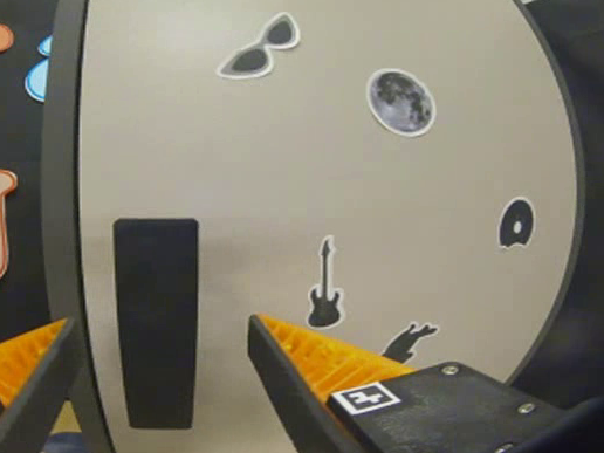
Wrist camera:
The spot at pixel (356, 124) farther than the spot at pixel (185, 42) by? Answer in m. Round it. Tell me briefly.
Roughly 0.03 m farther from the camera.

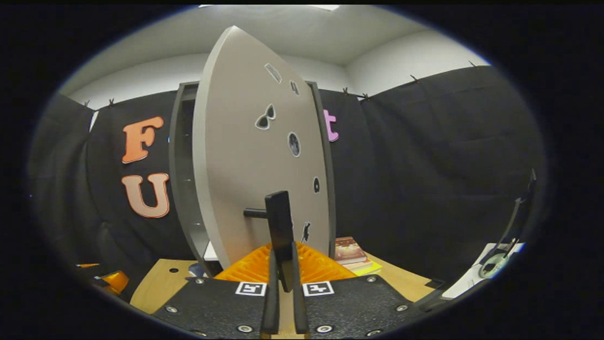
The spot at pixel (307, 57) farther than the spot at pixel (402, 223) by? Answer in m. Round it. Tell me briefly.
Roughly 0.73 m farther from the camera.

